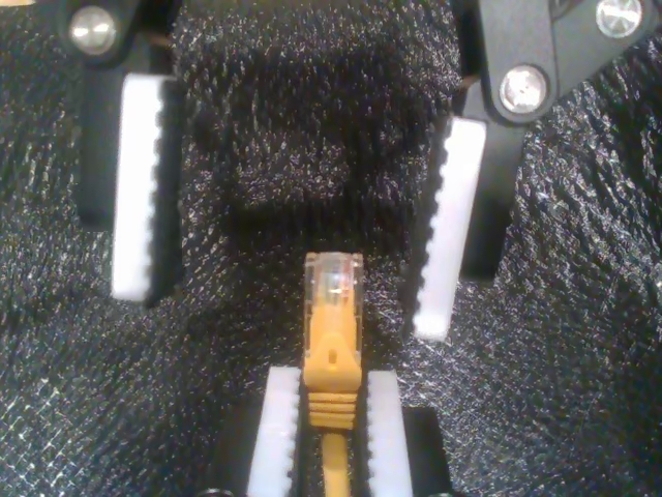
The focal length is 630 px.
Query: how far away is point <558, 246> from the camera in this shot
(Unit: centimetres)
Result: 40.7 centimetres
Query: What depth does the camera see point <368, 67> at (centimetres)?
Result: 42.2 centimetres
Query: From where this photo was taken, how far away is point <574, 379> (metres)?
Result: 0.396 metres
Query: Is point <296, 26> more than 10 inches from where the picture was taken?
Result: Yes
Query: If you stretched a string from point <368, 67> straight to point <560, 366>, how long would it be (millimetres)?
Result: 229 millimetres
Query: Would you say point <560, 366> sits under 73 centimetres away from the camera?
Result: Yes
